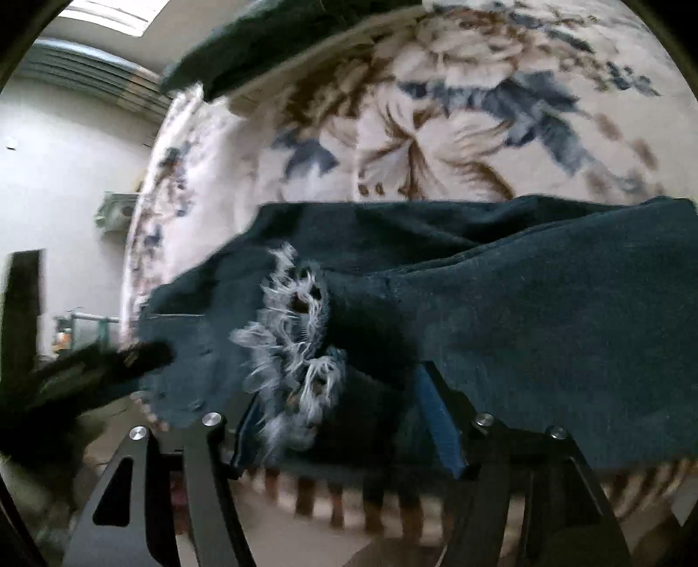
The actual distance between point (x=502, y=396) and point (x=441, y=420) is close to 46 mm.
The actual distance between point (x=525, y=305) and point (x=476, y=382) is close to 43 mm.
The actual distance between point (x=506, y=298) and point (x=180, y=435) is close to 141 mm.
